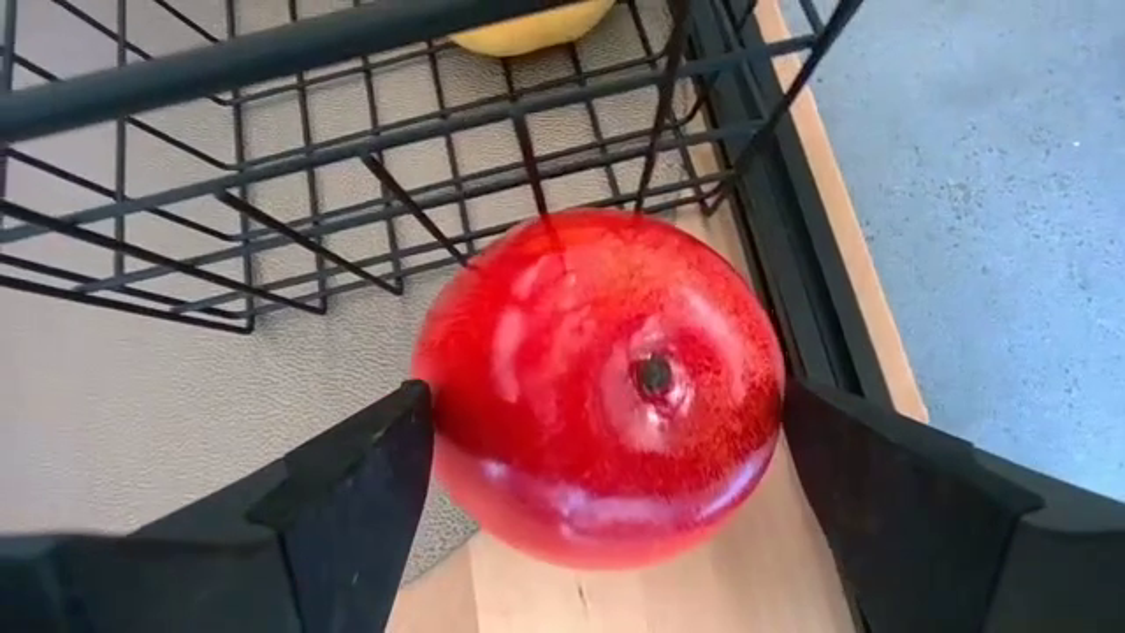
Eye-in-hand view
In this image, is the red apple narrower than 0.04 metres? No
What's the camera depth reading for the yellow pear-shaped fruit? Maybe 0.186 metres.
